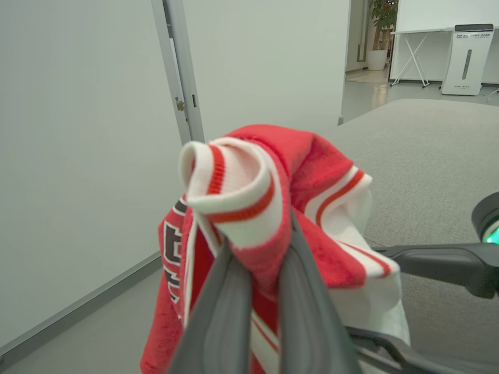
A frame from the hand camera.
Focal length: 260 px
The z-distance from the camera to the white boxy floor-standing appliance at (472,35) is 2.5 m.
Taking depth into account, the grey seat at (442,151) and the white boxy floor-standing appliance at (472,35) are 3.0 m apart.
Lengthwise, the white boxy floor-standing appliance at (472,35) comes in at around 0.7 m.
